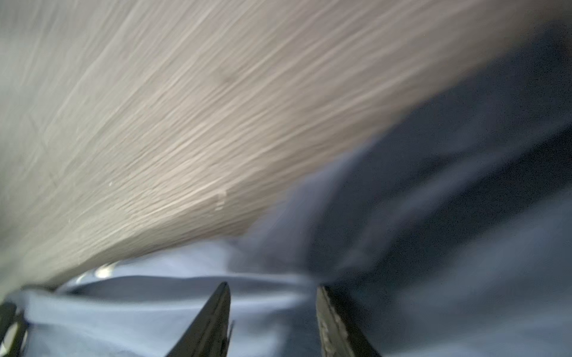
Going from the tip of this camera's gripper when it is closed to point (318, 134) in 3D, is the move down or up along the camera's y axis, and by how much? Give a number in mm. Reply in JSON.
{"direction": "up", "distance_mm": 68}

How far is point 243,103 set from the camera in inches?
3.66

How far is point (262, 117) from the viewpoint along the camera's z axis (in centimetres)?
9.1

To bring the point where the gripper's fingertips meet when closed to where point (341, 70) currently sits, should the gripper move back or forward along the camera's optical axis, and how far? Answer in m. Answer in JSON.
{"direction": "back", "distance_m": 0.019}

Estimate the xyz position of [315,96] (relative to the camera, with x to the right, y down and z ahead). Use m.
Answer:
(0.016, -0.031, 0.081)

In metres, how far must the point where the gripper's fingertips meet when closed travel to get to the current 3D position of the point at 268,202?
0.040

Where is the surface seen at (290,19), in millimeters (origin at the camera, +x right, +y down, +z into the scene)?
(6, -58, 78)

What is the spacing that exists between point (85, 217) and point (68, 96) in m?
0.095

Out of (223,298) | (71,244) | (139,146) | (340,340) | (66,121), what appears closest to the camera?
(340,340)

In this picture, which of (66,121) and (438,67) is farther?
(66,121)

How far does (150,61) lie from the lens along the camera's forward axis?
10.8 centimetres

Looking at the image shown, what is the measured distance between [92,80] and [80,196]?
9.7 cm

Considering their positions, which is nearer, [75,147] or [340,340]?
[340,340]

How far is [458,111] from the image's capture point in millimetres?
63

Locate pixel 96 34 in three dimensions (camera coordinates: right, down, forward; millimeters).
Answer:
(-107, -81, 119)

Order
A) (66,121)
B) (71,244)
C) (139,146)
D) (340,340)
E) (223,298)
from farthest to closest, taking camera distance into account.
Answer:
(71,244), (66,121), (139,146), (223,298), (340,340)

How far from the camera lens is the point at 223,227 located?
0.116 metres

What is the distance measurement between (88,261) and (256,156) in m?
0.216

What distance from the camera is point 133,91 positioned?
0.118m

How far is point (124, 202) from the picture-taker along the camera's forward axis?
0.148m

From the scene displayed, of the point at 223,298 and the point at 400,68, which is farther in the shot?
the point at 223,298

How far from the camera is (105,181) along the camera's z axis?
0.496 feet

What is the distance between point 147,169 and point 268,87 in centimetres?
9.5

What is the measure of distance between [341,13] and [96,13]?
0.138m

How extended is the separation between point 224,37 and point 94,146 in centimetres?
12.9

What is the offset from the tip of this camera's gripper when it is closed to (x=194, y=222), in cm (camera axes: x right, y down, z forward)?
(-4.9, -2.5, 3.0)

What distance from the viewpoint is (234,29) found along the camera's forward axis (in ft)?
0.283
